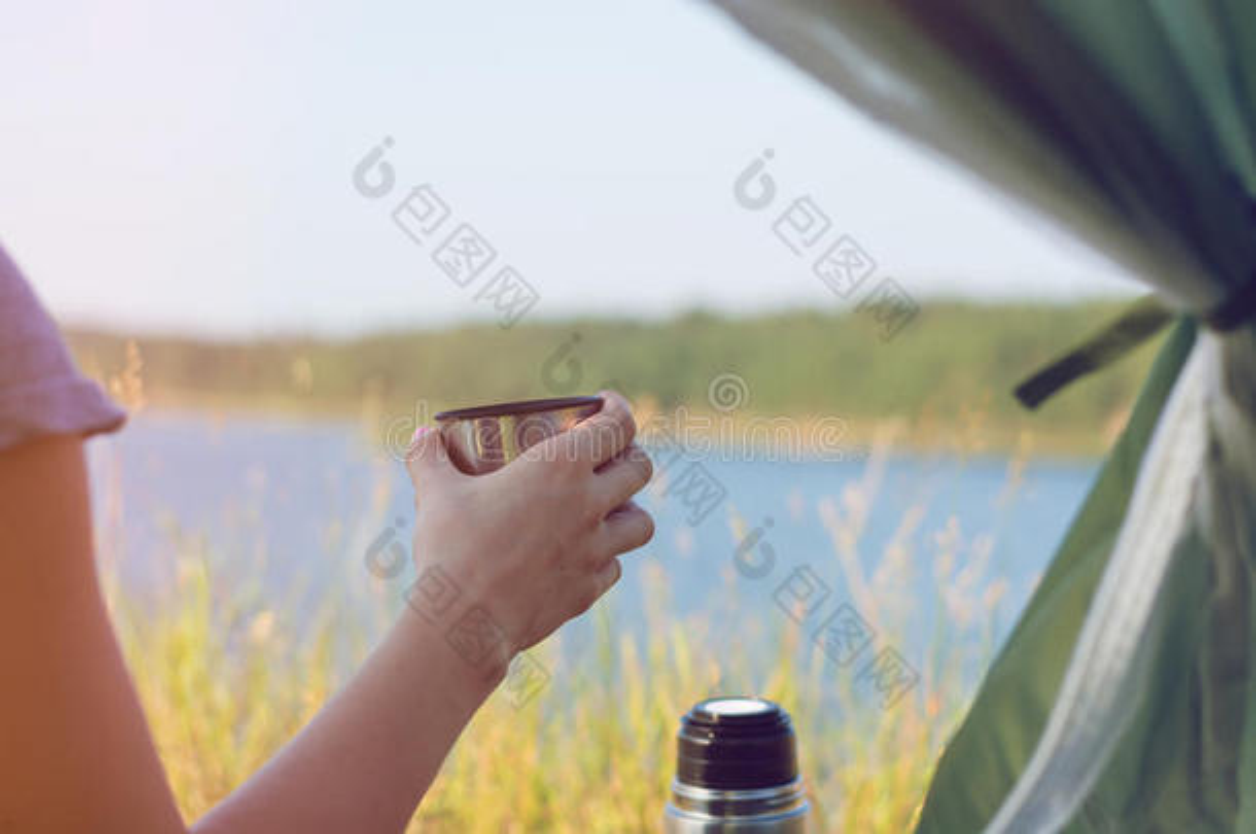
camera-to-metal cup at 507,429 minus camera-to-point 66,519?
5.3 in
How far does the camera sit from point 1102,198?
36.1 in
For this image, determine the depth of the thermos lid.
32.4 in
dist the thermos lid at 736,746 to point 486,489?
6.1 in
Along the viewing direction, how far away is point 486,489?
33.9 in
